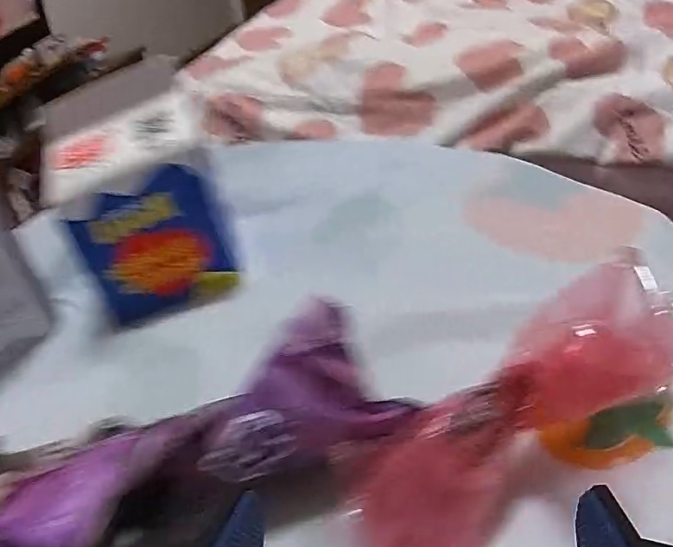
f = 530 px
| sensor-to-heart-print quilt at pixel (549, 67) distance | 64.1 cm |
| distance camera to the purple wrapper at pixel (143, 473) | 13.5 cm |
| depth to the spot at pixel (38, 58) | 172.4 cm |
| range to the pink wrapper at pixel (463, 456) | 12.6 cm |
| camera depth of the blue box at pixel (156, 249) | 23.8 cm |
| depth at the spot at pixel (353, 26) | 95.3 cm |
